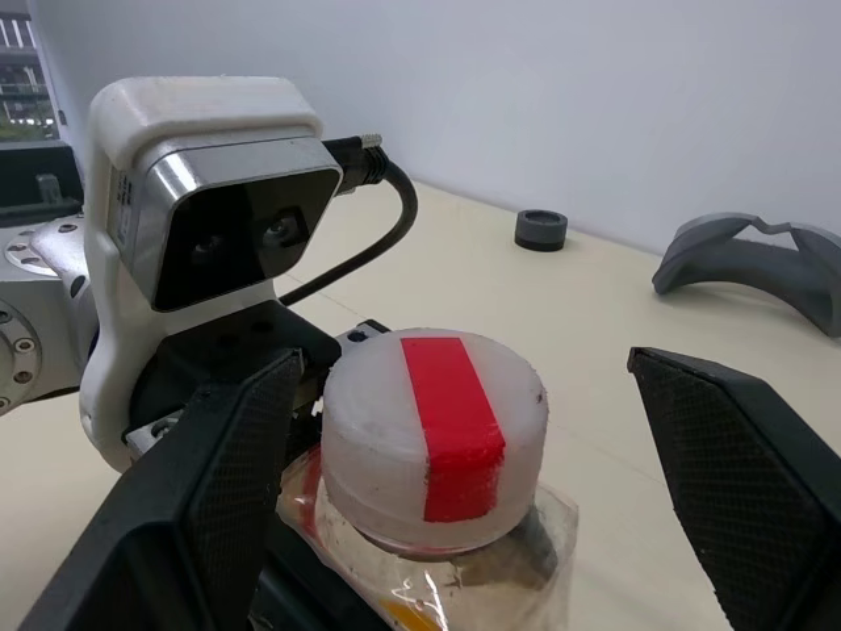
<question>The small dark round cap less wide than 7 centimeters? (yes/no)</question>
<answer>Yes</answer>
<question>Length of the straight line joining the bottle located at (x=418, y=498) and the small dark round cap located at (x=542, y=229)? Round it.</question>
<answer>Around 56 centimeters</answer>
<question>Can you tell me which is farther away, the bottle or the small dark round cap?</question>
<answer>The small dark round cap</answer>
